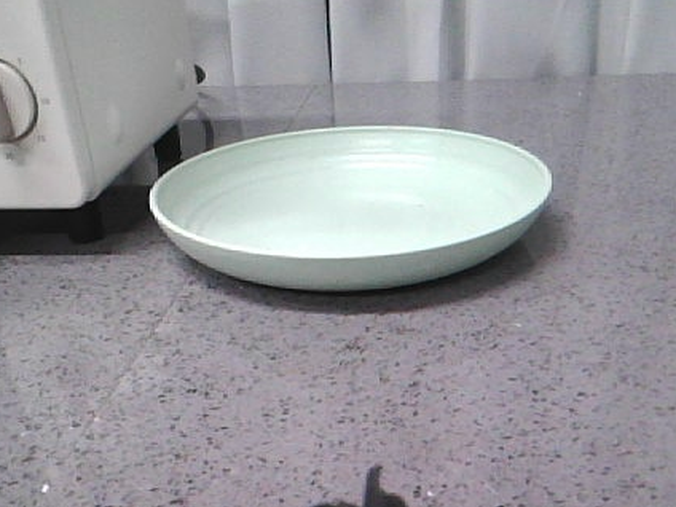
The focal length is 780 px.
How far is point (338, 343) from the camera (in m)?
0.306
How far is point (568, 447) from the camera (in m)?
0.243
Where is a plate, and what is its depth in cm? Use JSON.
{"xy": [351, 206], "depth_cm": 42.6}
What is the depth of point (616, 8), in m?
0.675
